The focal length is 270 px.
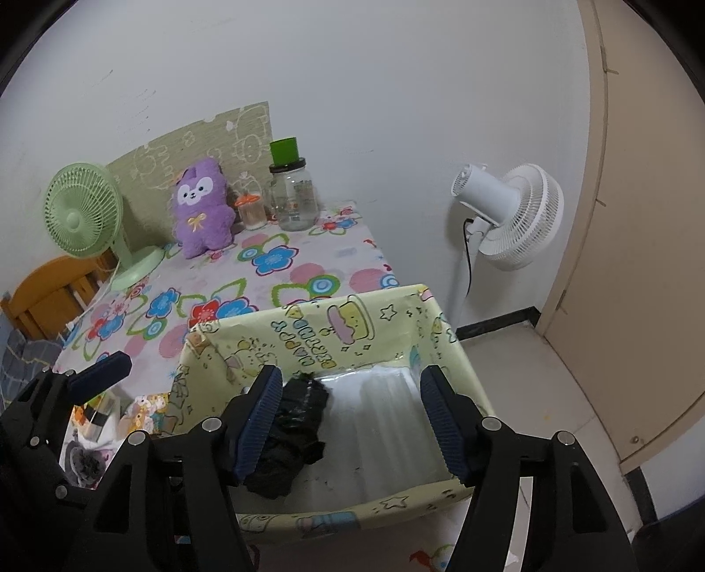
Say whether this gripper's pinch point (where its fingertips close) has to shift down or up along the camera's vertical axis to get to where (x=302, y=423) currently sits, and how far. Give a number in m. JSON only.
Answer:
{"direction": "down", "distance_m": 0.059}

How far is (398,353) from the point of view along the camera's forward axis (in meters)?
0.246

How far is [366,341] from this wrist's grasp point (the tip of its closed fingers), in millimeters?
99

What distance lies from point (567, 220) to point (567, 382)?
0.706 metres

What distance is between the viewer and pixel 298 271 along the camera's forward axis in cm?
41.9

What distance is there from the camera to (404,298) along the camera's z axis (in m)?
0.210

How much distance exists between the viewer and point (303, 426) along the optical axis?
195mm

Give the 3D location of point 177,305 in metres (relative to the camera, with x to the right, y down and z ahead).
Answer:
(-0.292, 0.006, 0.392)

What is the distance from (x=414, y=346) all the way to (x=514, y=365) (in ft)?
3.535

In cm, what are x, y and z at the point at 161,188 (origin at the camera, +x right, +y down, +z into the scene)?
(-48.1, -28.8, 52.1)

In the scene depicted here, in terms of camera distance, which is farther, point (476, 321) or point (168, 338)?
point (476, 321)

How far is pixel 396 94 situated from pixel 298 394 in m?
0.655

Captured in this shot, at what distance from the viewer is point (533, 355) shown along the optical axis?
1.046 m

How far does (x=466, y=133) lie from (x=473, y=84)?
0.491 ft

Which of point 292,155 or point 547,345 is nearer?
point 292,155

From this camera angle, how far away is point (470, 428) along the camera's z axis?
2.88 inches

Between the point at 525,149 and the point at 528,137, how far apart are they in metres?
0.044

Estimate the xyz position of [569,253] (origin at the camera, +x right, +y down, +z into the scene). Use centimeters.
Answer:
(89.8, -19.8, 83.4)

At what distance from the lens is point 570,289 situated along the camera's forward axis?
0.870 meters

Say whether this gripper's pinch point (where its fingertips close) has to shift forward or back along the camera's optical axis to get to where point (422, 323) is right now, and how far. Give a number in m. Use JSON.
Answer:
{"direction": "forward", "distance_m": 0.078}

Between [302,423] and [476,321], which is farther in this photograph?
[476,321]

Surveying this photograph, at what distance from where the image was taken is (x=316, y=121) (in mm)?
519

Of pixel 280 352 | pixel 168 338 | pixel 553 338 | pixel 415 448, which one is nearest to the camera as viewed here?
pixel 415 448

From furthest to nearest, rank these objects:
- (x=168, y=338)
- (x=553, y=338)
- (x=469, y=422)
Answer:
(x=553, y=338), (x=168, y=338), (x=469, y=422)

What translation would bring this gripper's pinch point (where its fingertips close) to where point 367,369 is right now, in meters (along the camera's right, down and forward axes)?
(0.015, 0.028, 0.122)

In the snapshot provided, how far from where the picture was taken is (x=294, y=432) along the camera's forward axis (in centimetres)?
19.0

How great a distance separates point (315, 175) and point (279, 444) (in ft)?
1.939
